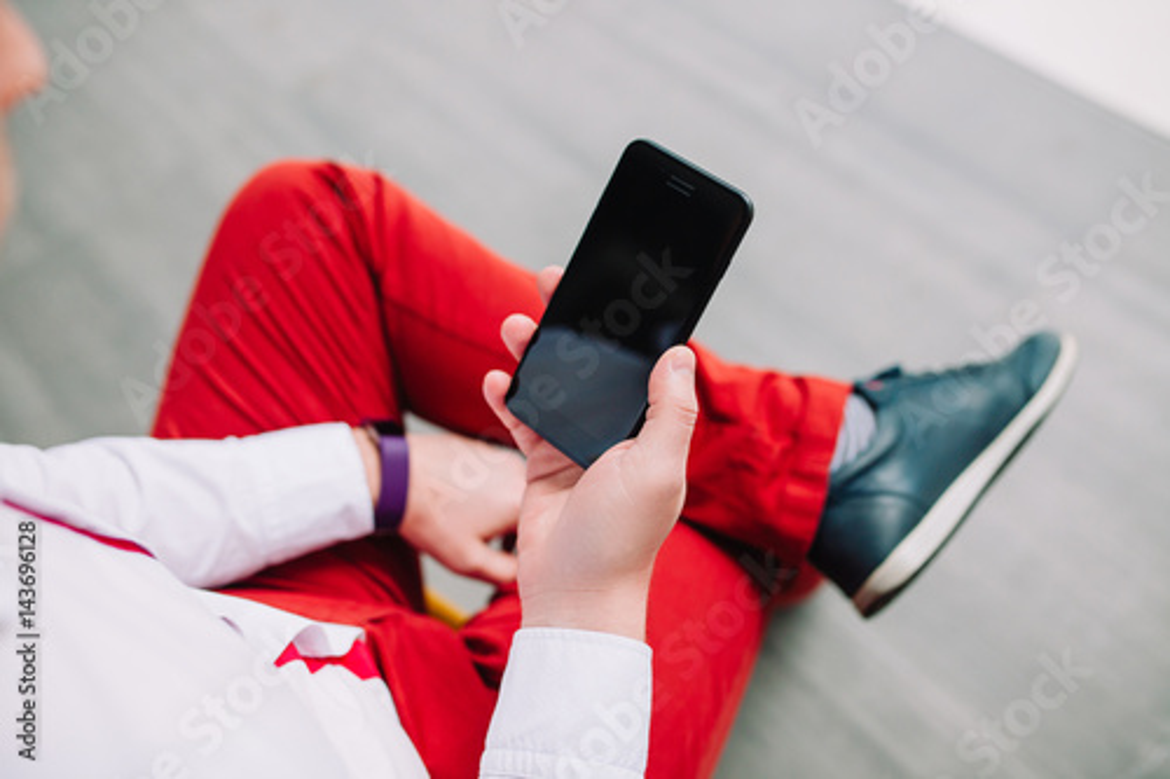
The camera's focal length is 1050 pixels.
[INFO] straight-line distance the purple wristband near [391, 483] to the shirt cuff near [572, 707]: 20 centimetres
[INFO] the shirt cuff near [572, 707] depth: 45 centimetres
[INFO] distance camera to the purple wristband: 61 centimetres
[INFO] the shirt cuff near [572, 707] real width: 8 centimetres
